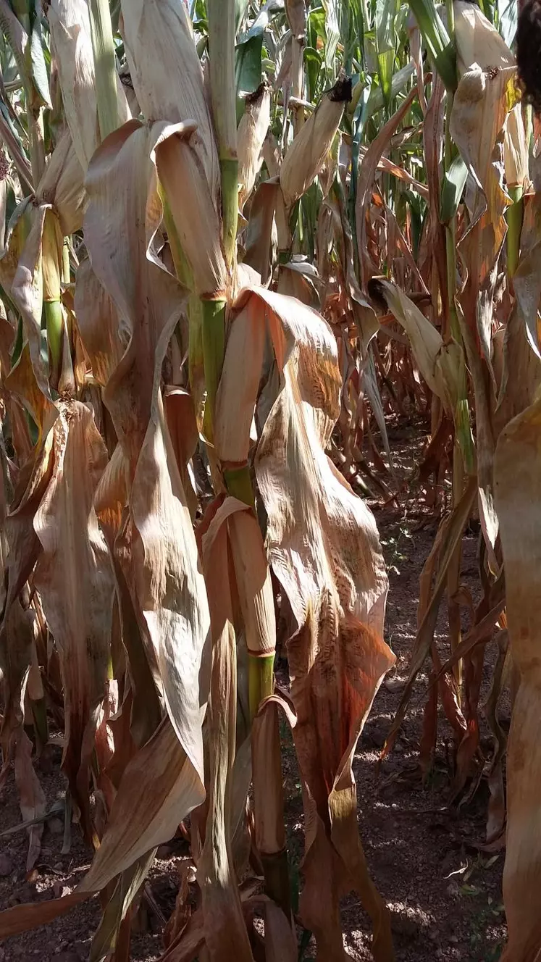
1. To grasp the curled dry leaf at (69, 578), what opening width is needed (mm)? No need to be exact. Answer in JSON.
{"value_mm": 77}
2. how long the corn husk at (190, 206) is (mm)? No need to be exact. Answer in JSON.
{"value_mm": 145}
